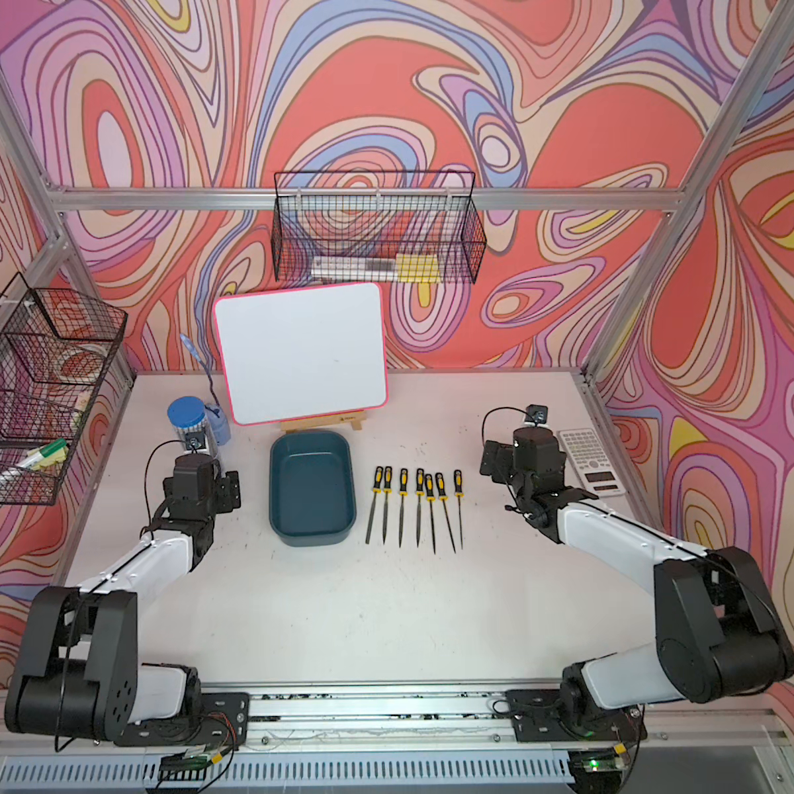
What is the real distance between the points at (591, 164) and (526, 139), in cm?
14.0
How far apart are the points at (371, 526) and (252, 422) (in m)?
0.346
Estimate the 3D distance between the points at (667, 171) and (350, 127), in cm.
59.0
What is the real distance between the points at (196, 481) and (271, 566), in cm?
30.5
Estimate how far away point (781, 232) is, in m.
0.726
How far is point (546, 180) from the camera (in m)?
0.910
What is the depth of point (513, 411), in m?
0.744
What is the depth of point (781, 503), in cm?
72.7
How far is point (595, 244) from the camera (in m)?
1.012
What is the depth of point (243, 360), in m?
1.036
